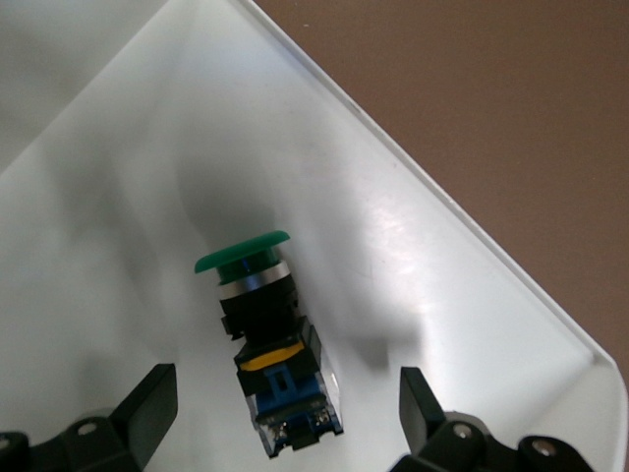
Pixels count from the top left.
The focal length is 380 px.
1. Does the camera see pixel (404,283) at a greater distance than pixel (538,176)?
No.
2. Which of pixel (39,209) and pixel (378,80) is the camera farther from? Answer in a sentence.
Of the two, pixel (39,209) and pixel (378,80), the farther is pixel (378,80).
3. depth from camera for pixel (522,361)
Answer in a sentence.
Along the camera's viewing axis, pixel (522,361) is 6.7 inches out.
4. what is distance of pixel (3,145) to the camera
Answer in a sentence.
The estimated depth of pixel (3,145) from the camera is 6.4 inches.
